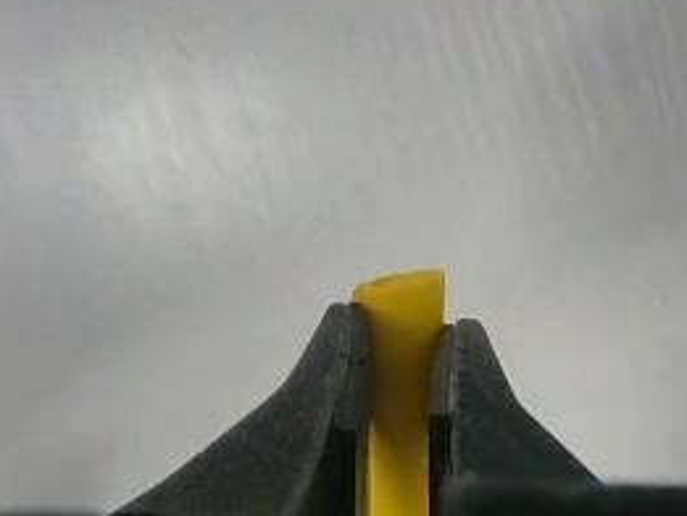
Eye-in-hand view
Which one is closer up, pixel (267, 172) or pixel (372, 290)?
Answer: pixel (372, 290)
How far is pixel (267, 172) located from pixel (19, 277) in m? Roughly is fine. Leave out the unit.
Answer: 0.07
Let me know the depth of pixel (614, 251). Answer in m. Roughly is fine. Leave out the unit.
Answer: 0.21
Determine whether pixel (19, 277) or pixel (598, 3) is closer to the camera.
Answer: pixel (598, 3)
